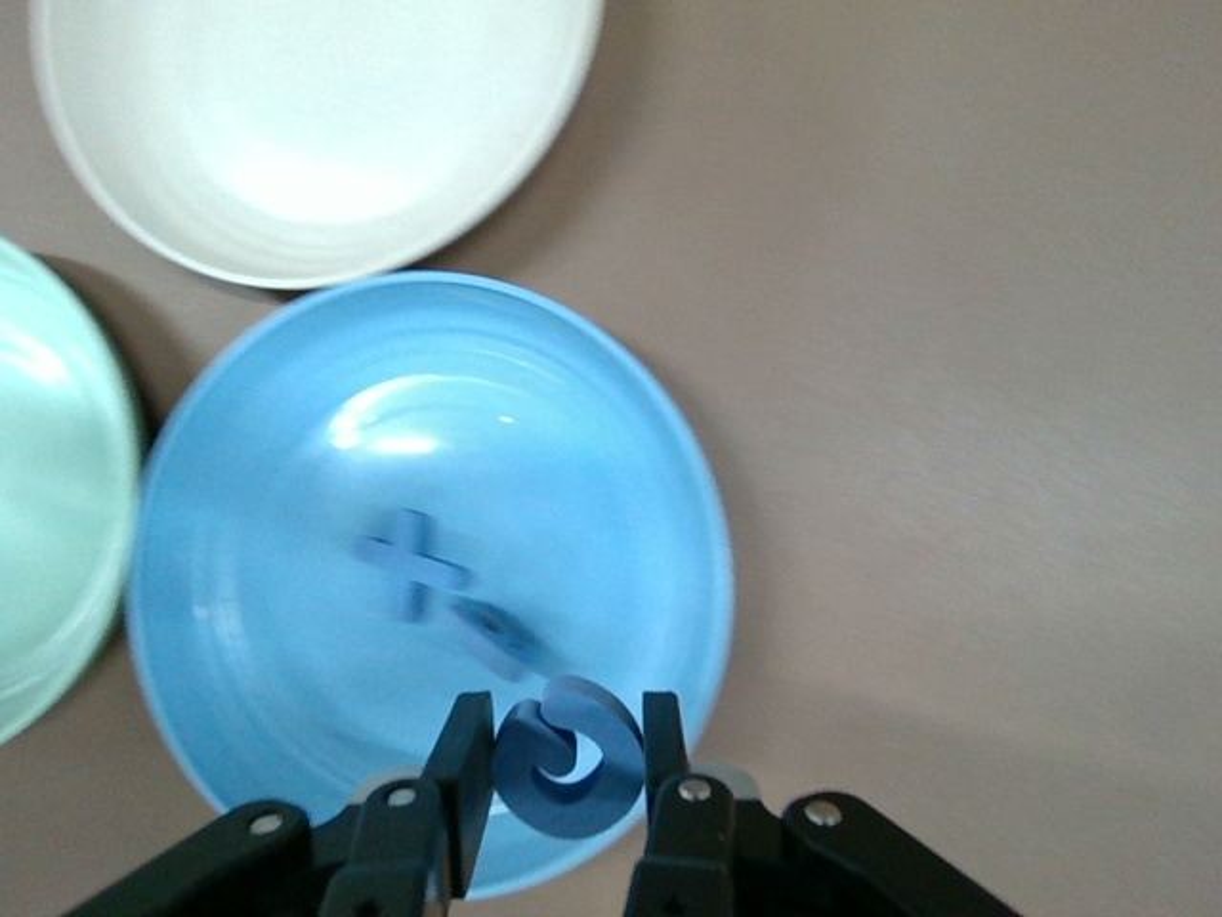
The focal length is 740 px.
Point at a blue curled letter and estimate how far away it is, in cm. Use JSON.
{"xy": [537, 740], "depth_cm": 14.4}
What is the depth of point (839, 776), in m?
0.24
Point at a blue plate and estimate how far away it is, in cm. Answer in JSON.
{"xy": [426, 447], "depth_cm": 25.9}
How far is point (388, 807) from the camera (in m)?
0.11
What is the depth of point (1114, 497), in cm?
23.3
